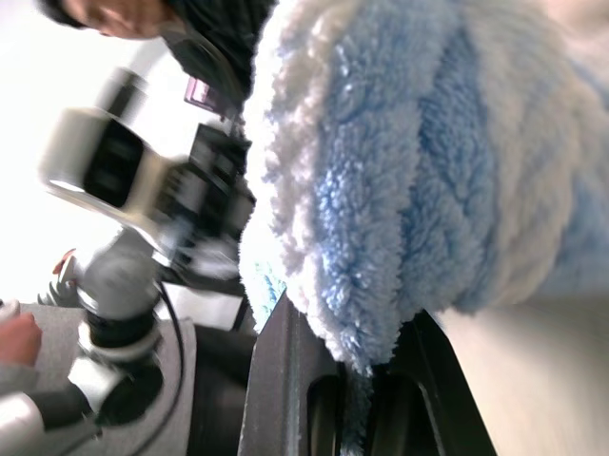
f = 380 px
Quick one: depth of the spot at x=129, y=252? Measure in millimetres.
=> About 265 millimetres from the camera.
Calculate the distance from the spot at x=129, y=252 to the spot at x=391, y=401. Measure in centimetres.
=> Straight line: 24.5 centimetres.
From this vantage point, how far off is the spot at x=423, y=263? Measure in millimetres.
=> Around 61 millimetres.
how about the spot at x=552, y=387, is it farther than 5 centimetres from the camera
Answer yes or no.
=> Yes
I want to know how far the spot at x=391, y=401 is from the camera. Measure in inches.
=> It's 2.4 inches away.
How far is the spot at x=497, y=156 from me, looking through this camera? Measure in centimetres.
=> It's about 6.1 centimetres away.
